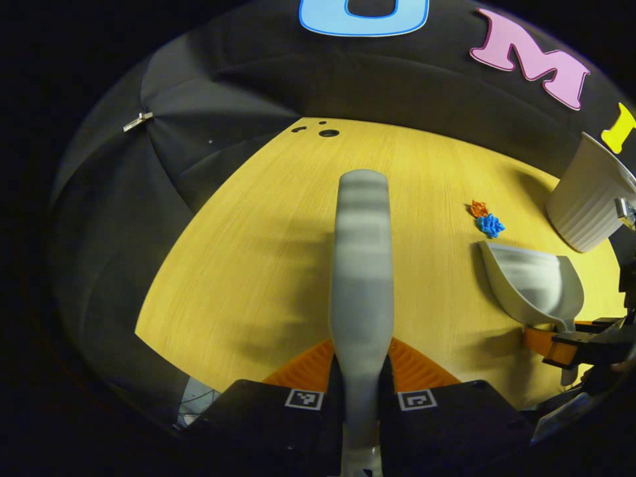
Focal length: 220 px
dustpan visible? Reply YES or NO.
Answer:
YES
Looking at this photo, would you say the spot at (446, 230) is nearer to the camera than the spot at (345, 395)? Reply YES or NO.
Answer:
NO
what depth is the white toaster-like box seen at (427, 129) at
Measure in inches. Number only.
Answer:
can't see any white toaster-like box
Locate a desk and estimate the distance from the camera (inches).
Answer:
(246, 265), 11 in
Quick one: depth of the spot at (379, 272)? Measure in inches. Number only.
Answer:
4
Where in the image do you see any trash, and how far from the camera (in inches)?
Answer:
(486, 220), 10 in
